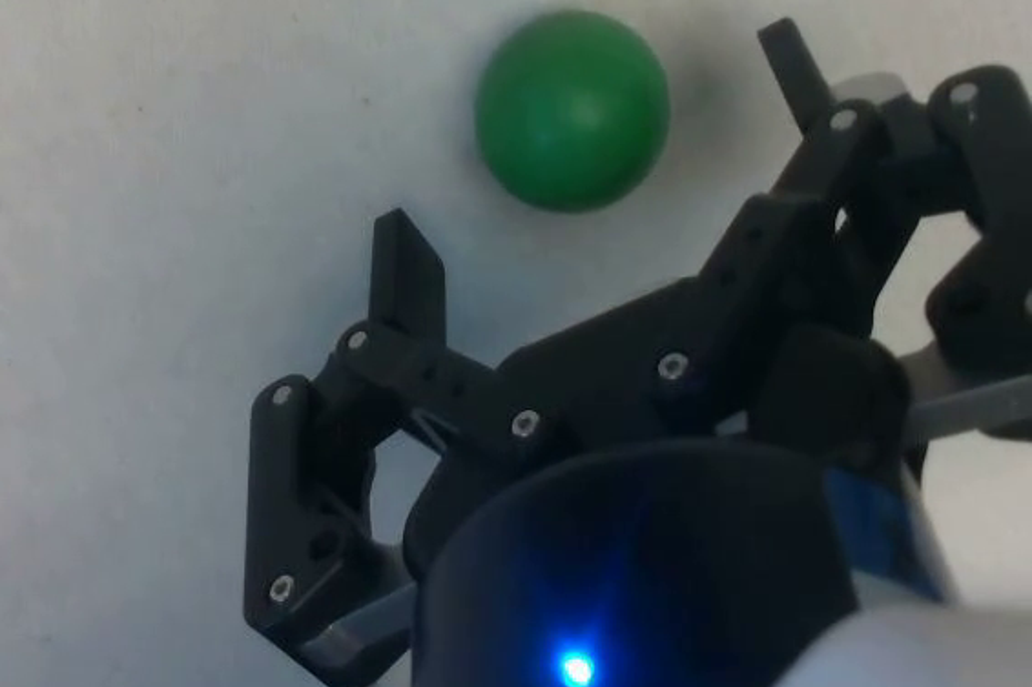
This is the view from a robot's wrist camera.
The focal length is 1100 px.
Wider than 2.5 centimeters? I mean the small green ball seen at (571, 110). Answer yes or no.
Yes
What's the depth of the small green ball seen at (571, 110) in this frame?
Approx. 23.8 centimeters
